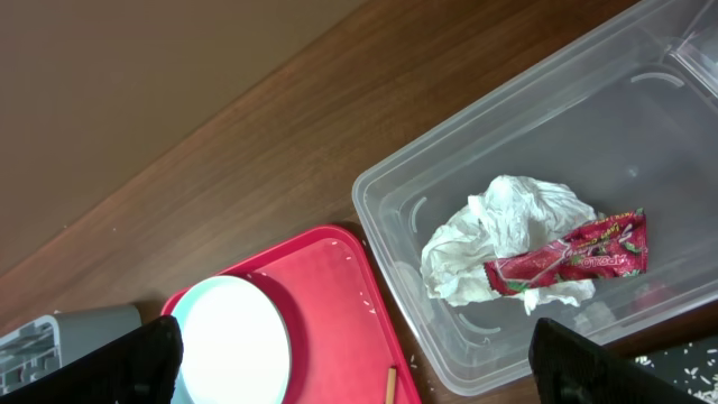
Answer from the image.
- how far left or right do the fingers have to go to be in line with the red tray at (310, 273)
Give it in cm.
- 5.4 cm to the left
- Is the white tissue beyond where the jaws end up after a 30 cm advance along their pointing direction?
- Nope
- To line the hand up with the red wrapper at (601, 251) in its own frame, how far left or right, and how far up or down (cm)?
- 19.9 cm to the right and 8.8 cm down
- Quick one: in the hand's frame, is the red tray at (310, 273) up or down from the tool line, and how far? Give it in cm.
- 17.8 cm down
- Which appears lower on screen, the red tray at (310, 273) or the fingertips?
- The fingertips
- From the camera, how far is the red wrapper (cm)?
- 29.3 cm
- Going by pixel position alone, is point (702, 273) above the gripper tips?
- Yep
